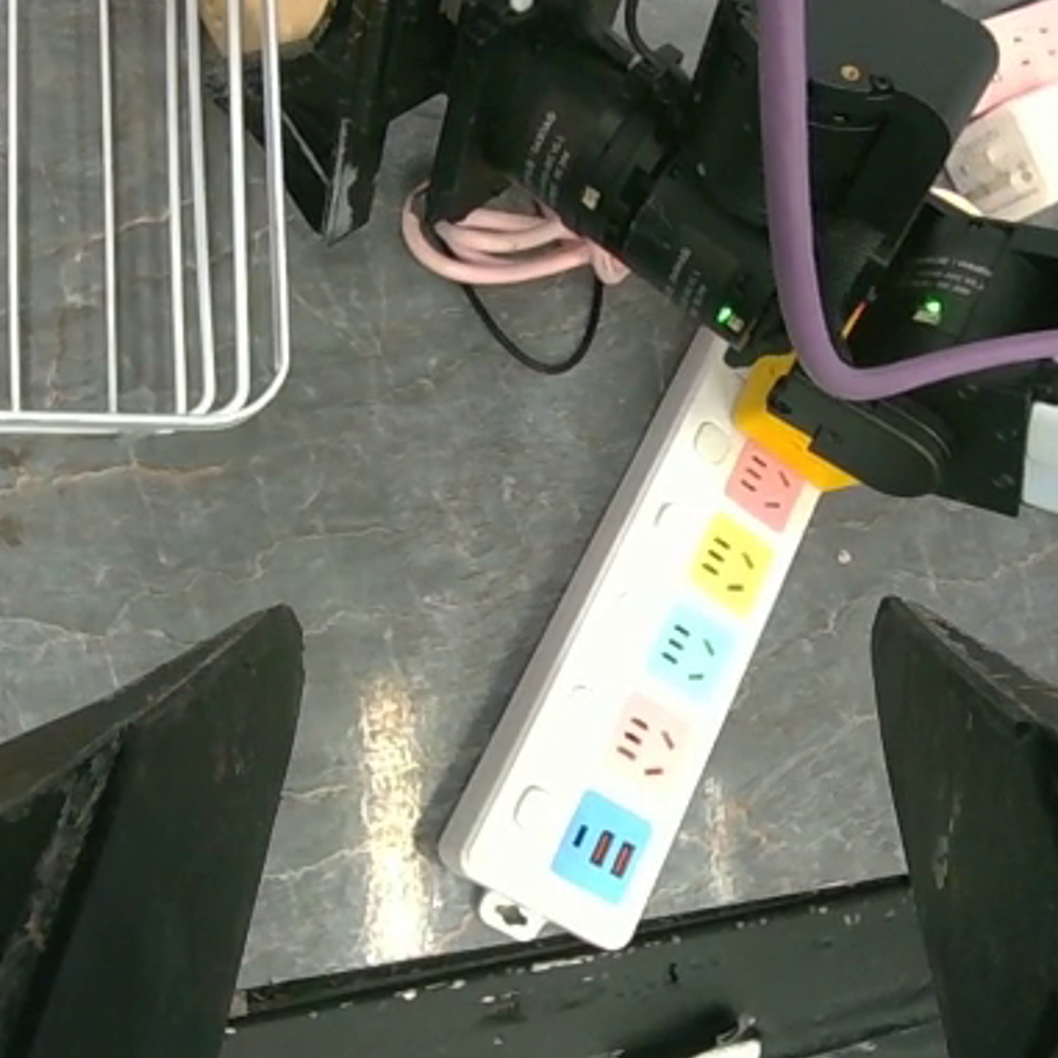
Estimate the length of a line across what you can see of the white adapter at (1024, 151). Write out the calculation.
Actual size ≈ 5.5 cm
Opposite edges: (1002, 107), (1051, 204)
Apparent size = √((1051 - 1002)² + (204 - 107)²) = 109 px
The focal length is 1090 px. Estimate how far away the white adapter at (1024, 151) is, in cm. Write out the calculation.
Distance = focal length × actual size / apparent size = 1090 × 5.5 / 109 = 55.0 cm
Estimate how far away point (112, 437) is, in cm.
38.0
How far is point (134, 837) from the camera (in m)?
0.097
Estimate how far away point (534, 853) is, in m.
0.396
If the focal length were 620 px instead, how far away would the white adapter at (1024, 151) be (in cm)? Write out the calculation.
Distance = focal length × actual size / apparent size = 620 × 5.5 / 109 = 31.3 cm
